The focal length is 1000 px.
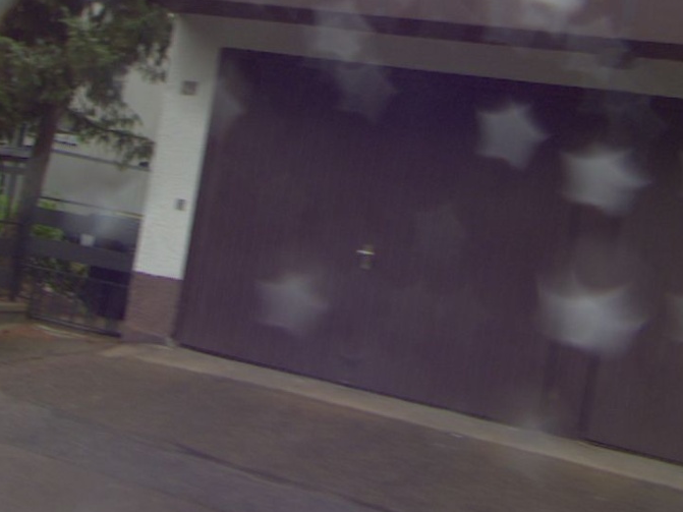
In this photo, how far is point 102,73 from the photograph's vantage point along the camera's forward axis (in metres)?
7.75

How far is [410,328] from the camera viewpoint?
7.15 metres

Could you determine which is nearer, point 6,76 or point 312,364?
point 312,364

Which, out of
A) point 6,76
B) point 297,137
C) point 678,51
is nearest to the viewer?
point 678,51

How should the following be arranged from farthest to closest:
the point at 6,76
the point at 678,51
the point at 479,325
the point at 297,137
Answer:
1. the point at 6,76
2. the point at 297,137
3. the point at 479,325
4. the point at 678,51

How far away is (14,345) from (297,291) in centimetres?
218

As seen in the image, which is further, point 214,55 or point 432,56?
point 214,55

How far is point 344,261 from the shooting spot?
7.38 metres

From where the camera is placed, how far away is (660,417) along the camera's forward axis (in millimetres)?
6532

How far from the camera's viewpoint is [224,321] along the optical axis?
25.1ft

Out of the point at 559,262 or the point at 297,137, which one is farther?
the point at 297,137

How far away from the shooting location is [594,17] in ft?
20.1

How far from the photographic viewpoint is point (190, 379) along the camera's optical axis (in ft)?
22.6

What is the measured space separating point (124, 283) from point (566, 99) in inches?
190

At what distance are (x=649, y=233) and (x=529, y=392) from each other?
4.25 feet

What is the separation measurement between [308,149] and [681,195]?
8.76ft

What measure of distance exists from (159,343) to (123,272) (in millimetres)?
712

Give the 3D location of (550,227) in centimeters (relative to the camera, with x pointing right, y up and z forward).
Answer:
(142, 19, 685)

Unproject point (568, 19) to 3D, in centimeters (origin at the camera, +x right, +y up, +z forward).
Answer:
(141, 141, 621)

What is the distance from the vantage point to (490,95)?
6.98 meters

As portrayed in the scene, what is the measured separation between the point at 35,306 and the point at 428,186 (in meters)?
3.68

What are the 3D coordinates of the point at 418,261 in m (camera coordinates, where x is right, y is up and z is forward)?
(0.55, -0.03, 7.15)

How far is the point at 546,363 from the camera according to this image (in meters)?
6.81
